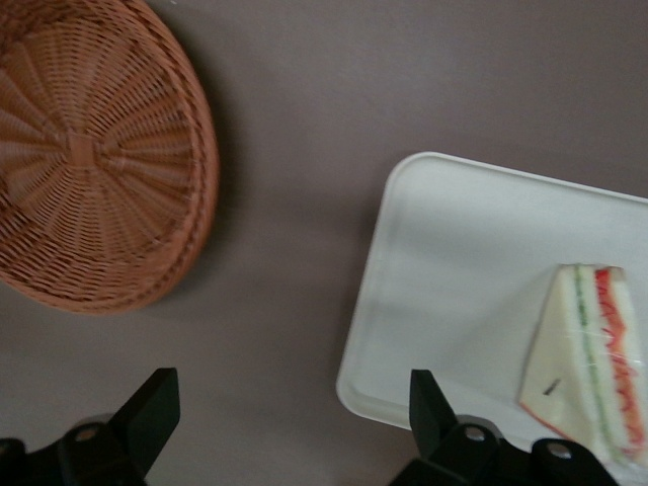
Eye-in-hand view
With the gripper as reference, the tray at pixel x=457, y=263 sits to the right.
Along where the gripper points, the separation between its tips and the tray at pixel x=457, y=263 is 0.184 m.
